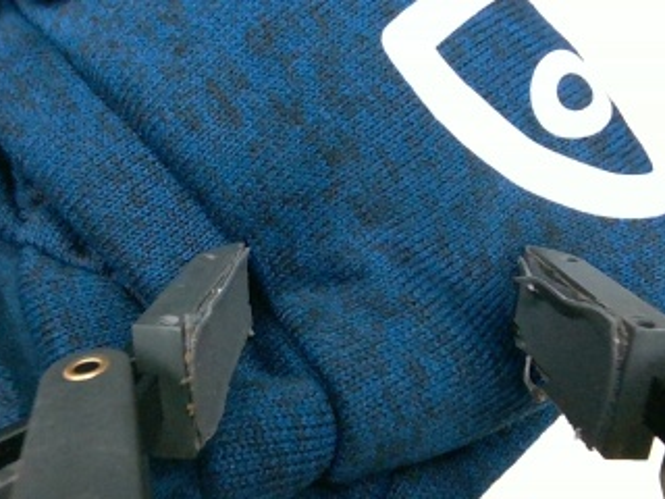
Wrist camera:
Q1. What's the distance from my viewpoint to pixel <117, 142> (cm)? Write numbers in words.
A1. twelve centimetres

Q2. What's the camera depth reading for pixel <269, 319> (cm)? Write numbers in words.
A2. ten centimetres

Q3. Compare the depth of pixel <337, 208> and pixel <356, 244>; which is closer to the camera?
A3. pixel <356, 244>

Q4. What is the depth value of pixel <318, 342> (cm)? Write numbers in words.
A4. nine centimetres

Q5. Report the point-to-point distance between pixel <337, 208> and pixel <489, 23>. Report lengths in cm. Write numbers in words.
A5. eight centimetres

